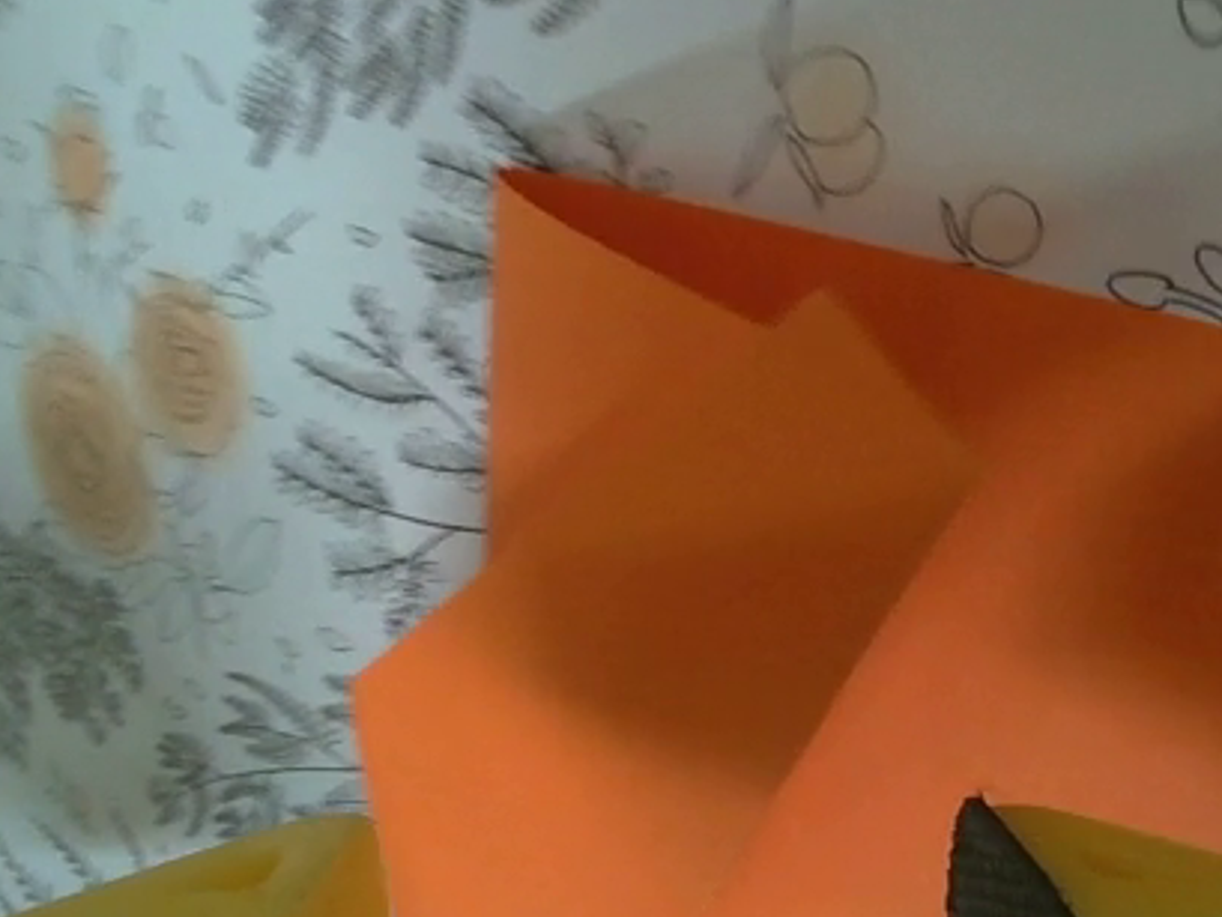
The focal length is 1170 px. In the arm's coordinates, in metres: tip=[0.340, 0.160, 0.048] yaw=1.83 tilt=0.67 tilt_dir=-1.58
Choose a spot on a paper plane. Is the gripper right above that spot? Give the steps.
Paper plane: pixel (894, 569)
Spot straight below the gripper: (871, 695)
Offset right in the image: about 0.006 m
Offset up in the image: about 0.018 m
Image right, in the arm's axes = (cos(yaw), sin(yaw)) = (cos(1.83), sin(1.83)) = (-0.256, 0.967)
Image up, in the arm's axes = (-sin(yaw), cos(yaw)) = (-0.967, -0.256)
Move = offset right * image right + offset up * image up = 0.006 * (-0.256, 0.967) + 0.018 * (-0.967, -0.256) = (-0.019, 0.001) m
Goal = tip + move = (0.340, 0.160) + (-0.019, 0.001) = (0.321, 0.161) m
Length of the move = sqrt((-0.019)^2 + 0.001^2) = 0.019 m
Lined up (within 0.02 m)? 0.019 < 0.02, so yes
